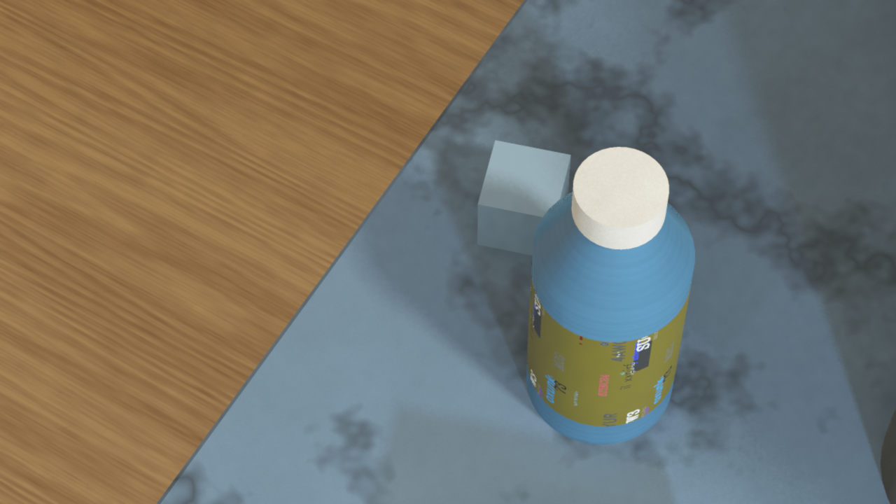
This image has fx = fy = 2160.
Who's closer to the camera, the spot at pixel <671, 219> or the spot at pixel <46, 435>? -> the spot at pixel <671, 219>
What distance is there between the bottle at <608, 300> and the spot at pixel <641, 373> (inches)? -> 1.9 inches
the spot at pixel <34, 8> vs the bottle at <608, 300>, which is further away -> the spot at pixel <34, 8>
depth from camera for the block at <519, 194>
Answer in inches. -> 31.3 inches
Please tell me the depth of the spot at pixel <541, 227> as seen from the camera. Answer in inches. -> 28.0 inches
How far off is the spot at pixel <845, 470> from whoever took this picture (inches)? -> 30.2 inches
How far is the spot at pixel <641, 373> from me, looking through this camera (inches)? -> 28.8 inches
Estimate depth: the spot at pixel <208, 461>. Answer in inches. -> 30.4 inches
